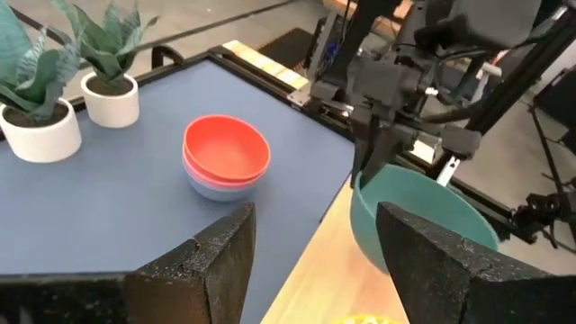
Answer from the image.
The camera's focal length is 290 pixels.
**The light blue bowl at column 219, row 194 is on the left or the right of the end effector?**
Left

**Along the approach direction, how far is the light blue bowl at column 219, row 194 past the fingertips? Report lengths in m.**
0.358 m

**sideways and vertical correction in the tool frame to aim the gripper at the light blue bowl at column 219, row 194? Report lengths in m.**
Left: 0.134 m; down: 0.164 m

